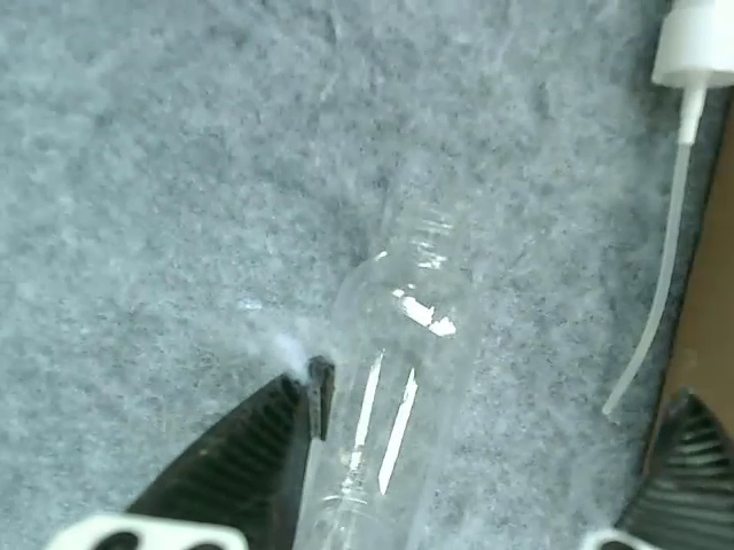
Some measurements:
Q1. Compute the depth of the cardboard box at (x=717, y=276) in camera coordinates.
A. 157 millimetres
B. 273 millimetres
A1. A

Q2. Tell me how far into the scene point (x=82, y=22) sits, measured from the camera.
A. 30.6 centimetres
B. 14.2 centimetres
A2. B

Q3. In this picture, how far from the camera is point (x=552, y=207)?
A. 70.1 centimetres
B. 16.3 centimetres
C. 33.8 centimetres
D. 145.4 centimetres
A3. B

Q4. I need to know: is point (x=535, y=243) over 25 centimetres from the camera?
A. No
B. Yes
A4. A

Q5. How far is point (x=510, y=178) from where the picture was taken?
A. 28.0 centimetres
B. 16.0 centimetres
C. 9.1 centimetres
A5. B

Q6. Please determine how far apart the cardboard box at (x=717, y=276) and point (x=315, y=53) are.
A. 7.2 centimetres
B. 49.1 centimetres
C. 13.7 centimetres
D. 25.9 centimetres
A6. C

